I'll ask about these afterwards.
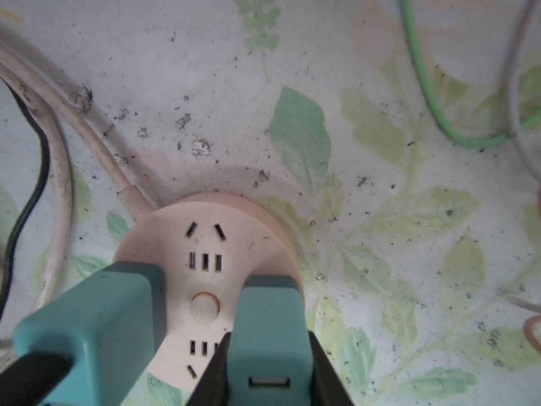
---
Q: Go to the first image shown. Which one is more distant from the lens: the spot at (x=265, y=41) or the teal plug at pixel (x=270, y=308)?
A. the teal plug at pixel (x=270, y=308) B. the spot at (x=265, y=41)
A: B.
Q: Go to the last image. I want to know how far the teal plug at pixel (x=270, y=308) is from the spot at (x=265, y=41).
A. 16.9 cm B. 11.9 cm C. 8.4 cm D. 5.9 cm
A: B.
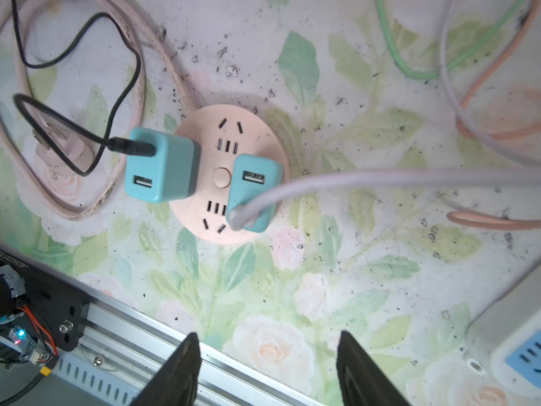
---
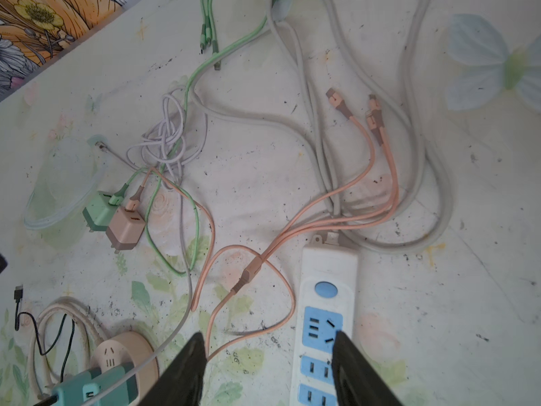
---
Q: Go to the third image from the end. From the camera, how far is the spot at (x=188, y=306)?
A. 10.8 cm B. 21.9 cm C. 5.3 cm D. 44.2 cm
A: A.
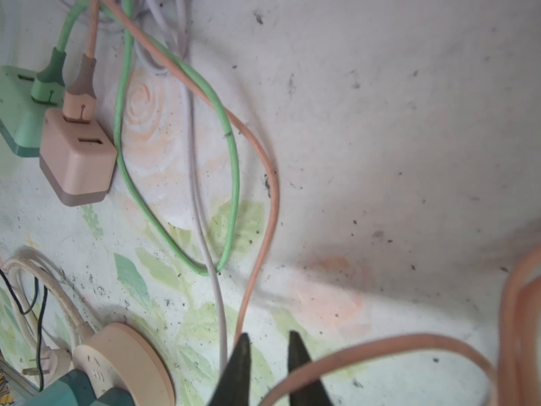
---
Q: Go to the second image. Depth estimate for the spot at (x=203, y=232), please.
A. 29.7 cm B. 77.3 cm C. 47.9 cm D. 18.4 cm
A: D.
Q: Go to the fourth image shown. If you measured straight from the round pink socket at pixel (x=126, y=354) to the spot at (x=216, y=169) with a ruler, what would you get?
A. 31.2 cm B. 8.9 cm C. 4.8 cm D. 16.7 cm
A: D.
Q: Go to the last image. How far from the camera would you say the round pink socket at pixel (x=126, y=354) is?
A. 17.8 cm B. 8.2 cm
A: A.
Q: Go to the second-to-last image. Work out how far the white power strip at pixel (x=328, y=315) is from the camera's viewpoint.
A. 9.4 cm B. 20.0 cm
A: B.
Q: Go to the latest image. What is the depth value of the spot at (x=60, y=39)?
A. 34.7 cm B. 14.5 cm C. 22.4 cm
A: B.
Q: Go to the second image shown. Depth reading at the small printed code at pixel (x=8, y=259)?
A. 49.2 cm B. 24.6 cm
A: B.
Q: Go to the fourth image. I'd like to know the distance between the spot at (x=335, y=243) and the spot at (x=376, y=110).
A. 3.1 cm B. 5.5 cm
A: B.
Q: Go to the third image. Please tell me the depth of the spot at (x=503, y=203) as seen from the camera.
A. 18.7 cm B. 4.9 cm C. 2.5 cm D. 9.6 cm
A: A.
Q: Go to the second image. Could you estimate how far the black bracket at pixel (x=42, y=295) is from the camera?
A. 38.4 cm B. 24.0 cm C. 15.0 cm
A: B.
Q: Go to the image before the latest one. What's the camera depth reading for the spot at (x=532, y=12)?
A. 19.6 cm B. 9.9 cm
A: A.
